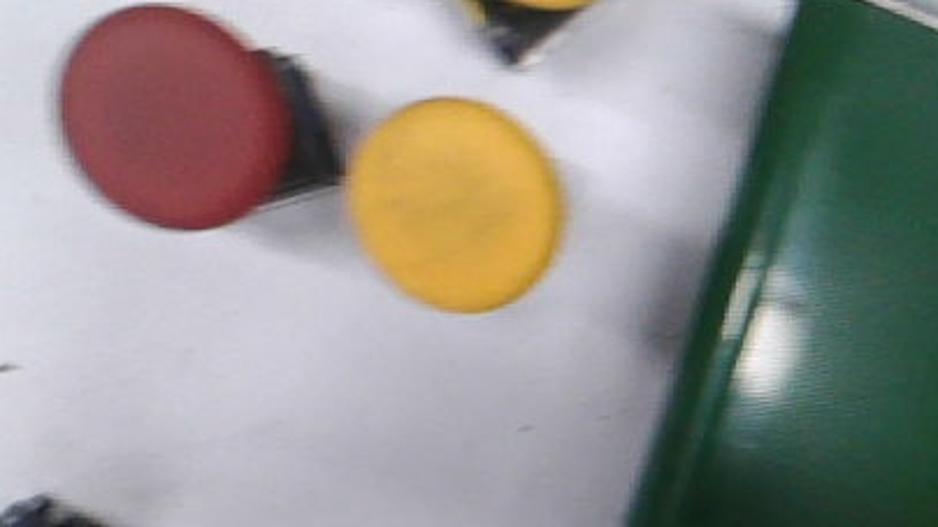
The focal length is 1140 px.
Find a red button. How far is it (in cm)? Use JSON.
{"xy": [177, 121], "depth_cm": 19.5}
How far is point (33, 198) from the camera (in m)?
0.267
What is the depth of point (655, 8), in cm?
27.2
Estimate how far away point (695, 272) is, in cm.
28.2
